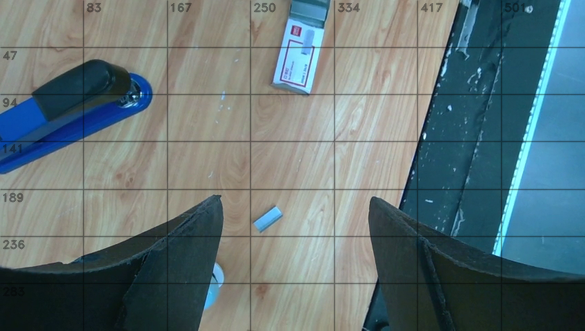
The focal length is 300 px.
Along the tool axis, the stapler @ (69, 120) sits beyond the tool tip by 10 cm.
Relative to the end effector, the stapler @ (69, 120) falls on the left.
